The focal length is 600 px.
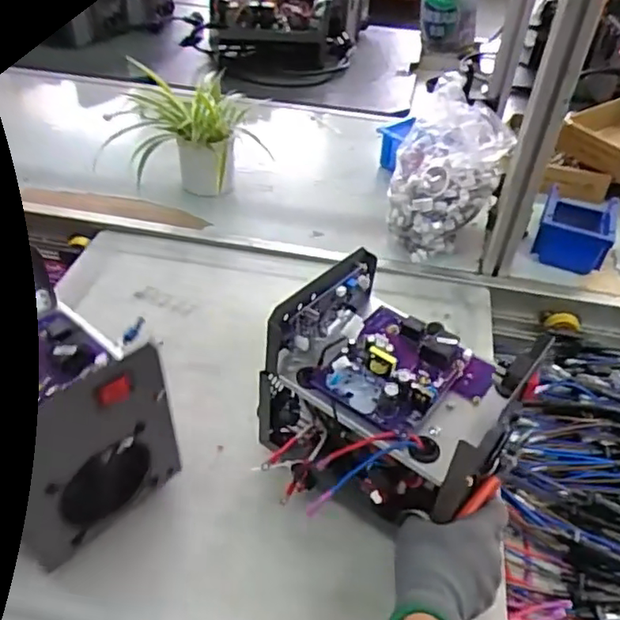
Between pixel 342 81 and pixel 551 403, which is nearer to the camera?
pixel 551 403

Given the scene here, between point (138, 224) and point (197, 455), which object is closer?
point (197, 455)

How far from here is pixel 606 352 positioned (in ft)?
2.820

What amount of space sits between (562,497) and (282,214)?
628mm

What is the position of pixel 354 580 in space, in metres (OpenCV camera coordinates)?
(0.042, 0.251, 0.562)

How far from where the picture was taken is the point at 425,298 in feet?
2.975

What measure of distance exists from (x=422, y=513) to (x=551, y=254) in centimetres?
56.7

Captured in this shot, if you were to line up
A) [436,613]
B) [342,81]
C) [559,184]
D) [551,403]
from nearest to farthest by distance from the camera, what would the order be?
[436,613]
[551,403]
[559,184]
[342,81]

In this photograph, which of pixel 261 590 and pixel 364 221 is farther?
pixel 364 221

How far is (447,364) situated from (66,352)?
348mm

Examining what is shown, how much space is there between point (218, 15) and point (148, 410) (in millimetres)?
1436

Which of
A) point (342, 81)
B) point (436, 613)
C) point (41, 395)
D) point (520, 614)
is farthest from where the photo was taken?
point (342, 81)

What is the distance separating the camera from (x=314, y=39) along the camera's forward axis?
1.645 metres

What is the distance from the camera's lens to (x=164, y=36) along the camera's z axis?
1.804 m

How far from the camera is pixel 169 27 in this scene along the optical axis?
5.991 ft

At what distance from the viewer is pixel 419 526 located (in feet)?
1.700

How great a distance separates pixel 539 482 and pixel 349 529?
0.871ft

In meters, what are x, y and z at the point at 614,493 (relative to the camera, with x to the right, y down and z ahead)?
(0.355, 0.214, 0.704)

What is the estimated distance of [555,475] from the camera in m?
0.722

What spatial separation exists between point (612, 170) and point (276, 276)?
62.3cm

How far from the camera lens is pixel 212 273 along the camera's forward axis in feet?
3.056

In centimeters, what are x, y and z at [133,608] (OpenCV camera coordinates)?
(-15.7, 26.4, 53.6)

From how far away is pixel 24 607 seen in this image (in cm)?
52.5
